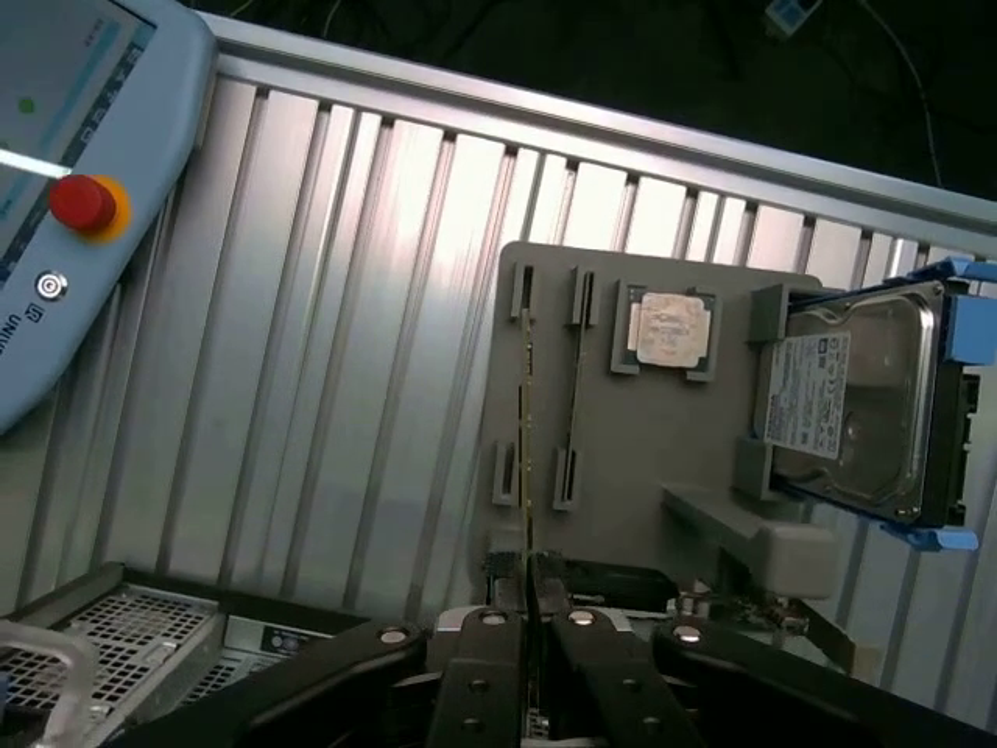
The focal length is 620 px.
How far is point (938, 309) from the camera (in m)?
0.244
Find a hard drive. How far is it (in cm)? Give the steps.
Location: (863, 409)
Endpoints: (854, 510), (879, 289)
Span in pixels = √((879 − 854)² + (510 − 289)²) = 222 px
Actual span ≈ 10.3 cm
Distance from the camera = focal length × actual span / span in pixels = 620 × 10.3 / 222 = 28.8 cm
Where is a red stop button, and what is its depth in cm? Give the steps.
Location: (81, 203)
Endpoints: (63, 222), (101, 184)
Span in pixels = √((101 − 63)² + (222 − 184)²) = 54 px
Actual span ≈ 2.8 cm
Distance from the camera = focal length × actual span / span in pixels = 620 × 2.8 / 54 = 32.1 cm
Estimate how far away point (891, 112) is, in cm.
124.9
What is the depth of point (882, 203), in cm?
40.3
